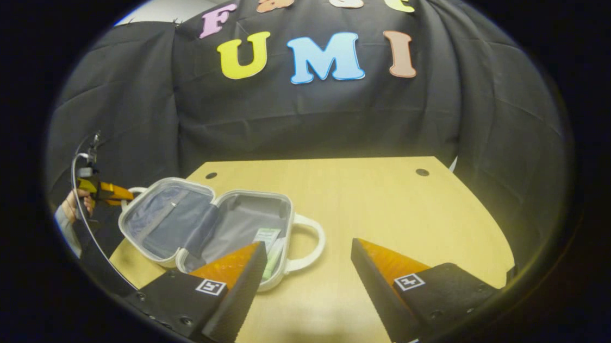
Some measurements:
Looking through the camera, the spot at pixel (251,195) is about 17.5 inches away.
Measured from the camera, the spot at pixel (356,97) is 27.8 inches away.
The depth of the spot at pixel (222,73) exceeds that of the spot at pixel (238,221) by 10.3 inches.
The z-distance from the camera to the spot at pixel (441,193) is 18.6 inches.
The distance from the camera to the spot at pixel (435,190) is 19.5 inches.
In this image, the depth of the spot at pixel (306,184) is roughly 23.8 inches.
